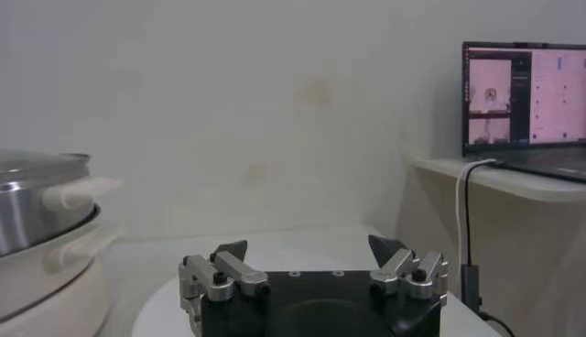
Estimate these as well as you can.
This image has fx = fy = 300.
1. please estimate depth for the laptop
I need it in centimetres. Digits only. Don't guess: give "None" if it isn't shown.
72.8
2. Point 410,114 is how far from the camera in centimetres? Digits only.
76.1
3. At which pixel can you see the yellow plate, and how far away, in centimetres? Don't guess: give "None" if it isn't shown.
None
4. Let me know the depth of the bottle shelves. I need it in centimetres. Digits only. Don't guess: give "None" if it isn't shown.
None
